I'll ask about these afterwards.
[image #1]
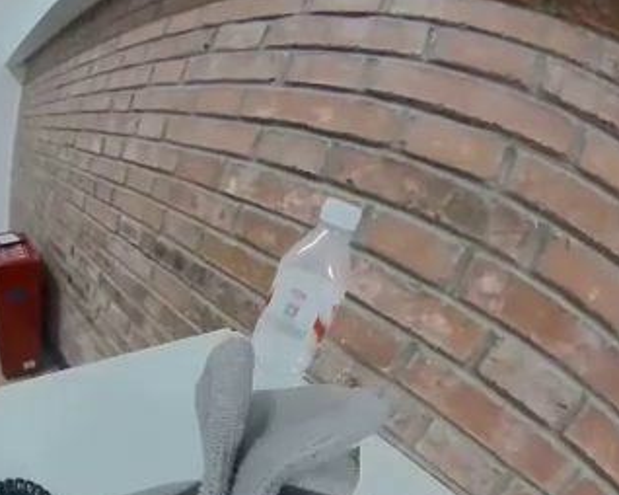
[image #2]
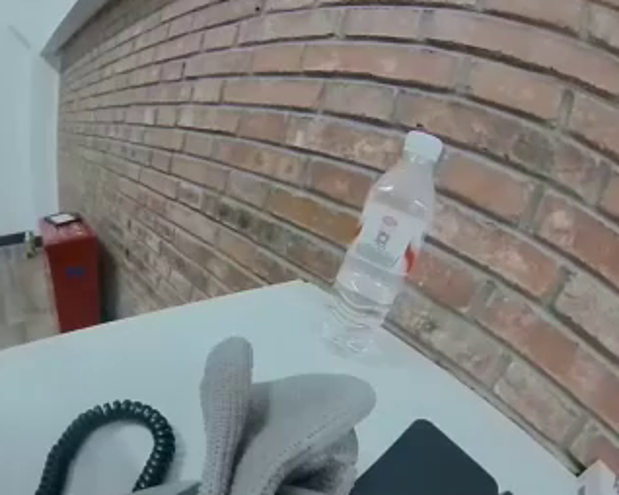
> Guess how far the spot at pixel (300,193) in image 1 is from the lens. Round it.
16 inches
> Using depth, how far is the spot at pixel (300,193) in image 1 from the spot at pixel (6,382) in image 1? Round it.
54 inches
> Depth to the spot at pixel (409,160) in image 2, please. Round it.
11 inches
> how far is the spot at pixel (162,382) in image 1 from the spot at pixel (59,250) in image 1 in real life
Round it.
39 inches
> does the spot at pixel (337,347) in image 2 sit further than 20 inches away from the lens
No
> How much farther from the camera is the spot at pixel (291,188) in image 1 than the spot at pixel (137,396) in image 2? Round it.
10 inches
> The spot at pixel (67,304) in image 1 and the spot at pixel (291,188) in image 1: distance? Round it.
39 inches
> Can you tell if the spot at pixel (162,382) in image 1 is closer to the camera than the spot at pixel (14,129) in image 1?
Yes
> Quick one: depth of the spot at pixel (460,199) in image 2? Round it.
14 inches
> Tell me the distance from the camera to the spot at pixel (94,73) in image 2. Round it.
43 inches
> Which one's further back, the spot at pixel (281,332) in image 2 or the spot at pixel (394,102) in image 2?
The spot at pixel (394,102) in image 2
